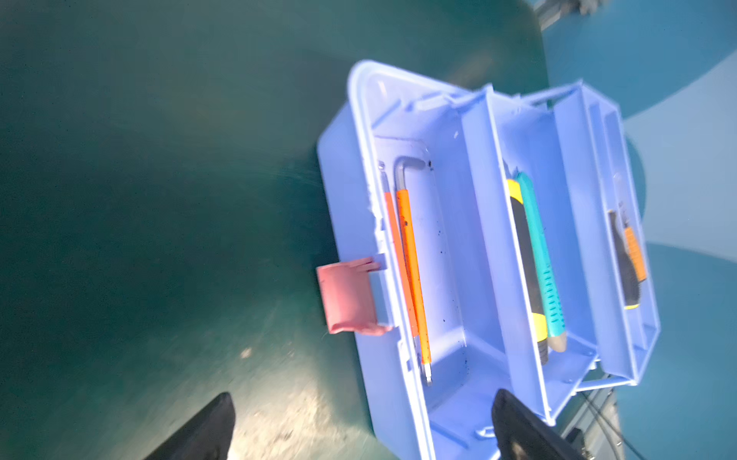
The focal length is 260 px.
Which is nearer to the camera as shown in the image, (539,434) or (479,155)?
(539,434)

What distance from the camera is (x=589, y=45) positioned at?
1.594 feet

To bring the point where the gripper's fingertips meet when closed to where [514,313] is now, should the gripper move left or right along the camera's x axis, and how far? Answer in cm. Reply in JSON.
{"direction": "right", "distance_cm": 11.3}

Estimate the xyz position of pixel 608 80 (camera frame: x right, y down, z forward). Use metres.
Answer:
(0.452, -0.287, 0.475)

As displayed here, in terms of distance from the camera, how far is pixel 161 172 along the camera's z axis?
15.1 centimetres

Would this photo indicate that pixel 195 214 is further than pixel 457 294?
No

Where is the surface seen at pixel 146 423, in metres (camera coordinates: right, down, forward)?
(-0.116, 0.089, 0.136)

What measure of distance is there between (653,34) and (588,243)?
48.6cm

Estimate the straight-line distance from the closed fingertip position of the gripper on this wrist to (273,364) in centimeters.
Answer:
10.4

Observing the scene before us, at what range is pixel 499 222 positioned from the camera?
19.0cm

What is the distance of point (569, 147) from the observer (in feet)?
0.726

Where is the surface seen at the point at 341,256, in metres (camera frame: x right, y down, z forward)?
(-0.017, 0.008, 0.200)

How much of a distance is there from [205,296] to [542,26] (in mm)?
732

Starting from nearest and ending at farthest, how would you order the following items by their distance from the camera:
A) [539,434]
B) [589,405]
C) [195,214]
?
[539,434]
[195,214]
[589,405]

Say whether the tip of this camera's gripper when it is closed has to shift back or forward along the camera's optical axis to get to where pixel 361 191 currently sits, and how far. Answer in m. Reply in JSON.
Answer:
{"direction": "forward", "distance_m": 0.063}

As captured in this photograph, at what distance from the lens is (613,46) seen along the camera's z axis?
46.5 cm

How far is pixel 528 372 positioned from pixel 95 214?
288 mm

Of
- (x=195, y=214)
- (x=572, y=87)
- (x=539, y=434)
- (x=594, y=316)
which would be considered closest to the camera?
(x=539, y=434)

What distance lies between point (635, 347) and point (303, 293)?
1.068 ft

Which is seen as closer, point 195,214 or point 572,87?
point 195,214

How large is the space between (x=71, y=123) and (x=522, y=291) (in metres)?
0.284

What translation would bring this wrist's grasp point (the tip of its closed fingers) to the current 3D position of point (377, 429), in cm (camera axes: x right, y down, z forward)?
(1.2, 8.4, 10.7)

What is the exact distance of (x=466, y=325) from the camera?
285 mm

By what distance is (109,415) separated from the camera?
12.9cm

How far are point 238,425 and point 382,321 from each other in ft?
0.357

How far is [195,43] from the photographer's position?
0.168 meters

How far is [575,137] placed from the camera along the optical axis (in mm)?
216
